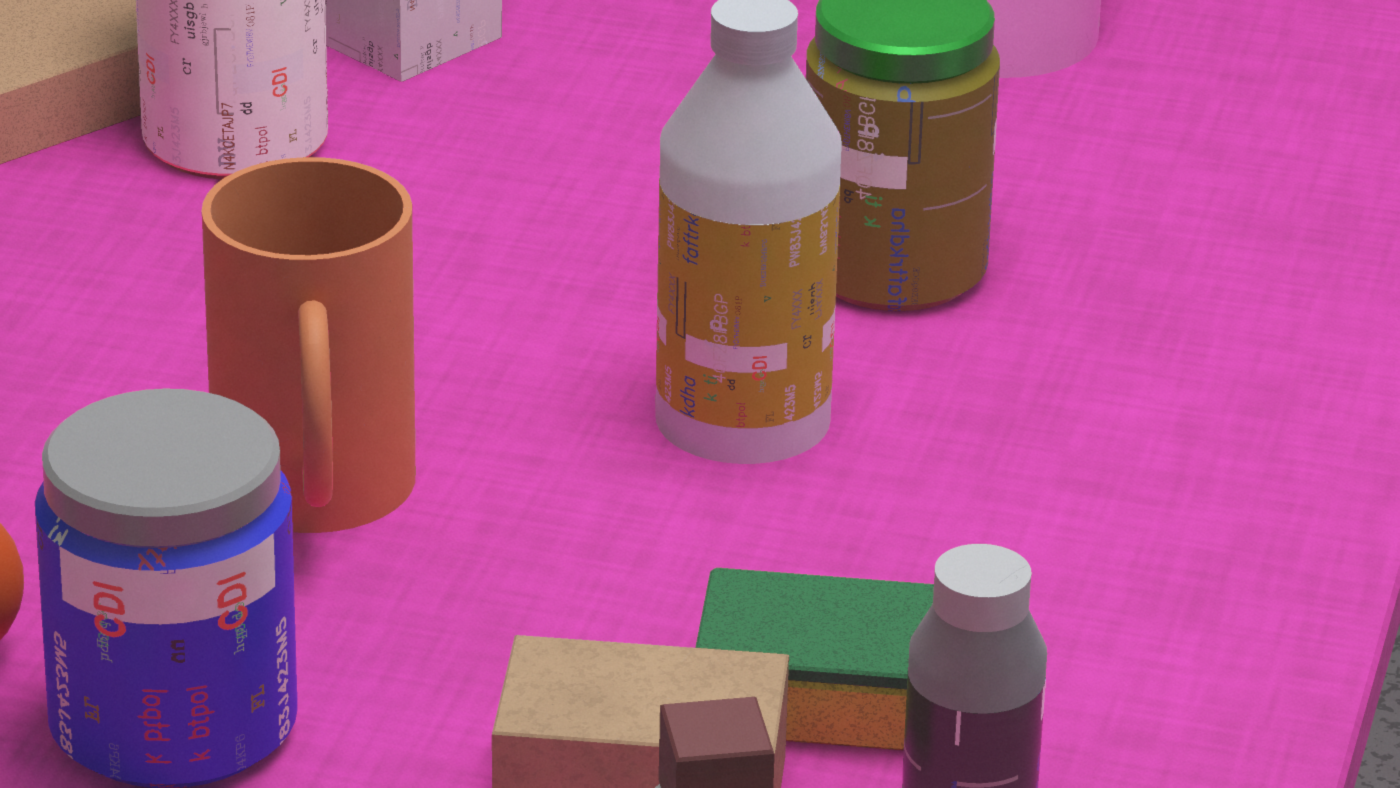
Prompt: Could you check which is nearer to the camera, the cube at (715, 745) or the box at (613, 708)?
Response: Of the cube at (715, 745) and the box at (613, 708), the one in front from the camera's view is the cube.

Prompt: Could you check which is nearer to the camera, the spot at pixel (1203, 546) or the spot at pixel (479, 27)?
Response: Of the spot at pixel (1203, 546) and the spot at pixel (479, 27), the one in front from the camera's view is the spot at pixel (1203, 546).

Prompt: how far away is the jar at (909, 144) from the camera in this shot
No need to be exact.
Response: The estimated depth of the jar at (909, 144) from the camera is 1.8 meters.

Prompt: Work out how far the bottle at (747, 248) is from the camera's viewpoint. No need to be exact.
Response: The distance from the camera to the bottle at (747, 248) is 1.7 meters.

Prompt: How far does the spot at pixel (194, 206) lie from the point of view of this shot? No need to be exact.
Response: In this image, the depth of the spot at pixel (194, 206) is roughly 1.9 meters.

